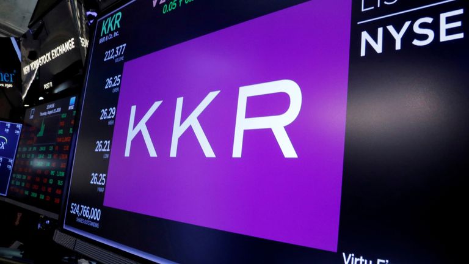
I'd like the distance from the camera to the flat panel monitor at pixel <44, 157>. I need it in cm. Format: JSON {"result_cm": 141.9}
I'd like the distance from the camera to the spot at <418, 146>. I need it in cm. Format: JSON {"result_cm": 61.1}
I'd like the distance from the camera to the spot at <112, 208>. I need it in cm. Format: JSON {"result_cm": 95.5}
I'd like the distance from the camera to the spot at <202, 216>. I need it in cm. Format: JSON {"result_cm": 78.7}
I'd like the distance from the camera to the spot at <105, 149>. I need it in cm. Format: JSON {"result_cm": 101.8}
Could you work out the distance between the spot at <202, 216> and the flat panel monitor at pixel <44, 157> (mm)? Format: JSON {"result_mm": 846}
